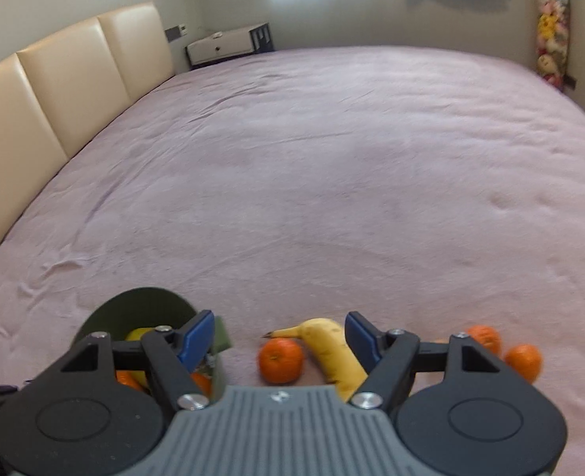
How much more depth does the surface at [231, 318] have than the banana near [334, 352]?
(1) 7.6 cm
(2) 3.6 cm
1
Which one is closer up, the surface at [79, 317] or the tangerine near [281, 359]?
(1) the surface at [79, 317]
(2) the tangerine near [281, 359]
2
Please report the distance between the lens and the low cabinet near [225, 45].
(1) 330.5 cm
(2) 157.4 cm
(3) 74.9 cm
(4) 694.2 cm
2
Who's farther from the camera here, the cream padded headboard near [48, 98] or the surface at [242, 2]?
(1) the cream padded headboard near [48, 98]
(2) the surface at [242, 2]
2
Depth of the surface at [513, 223] from the viewer?
(1) 34.7 cm
(2) 70.3 cm
1
Is the surface at [334, 68] less than 61 cm away from where the picture was taken?
(1) Yes
(2) No
2
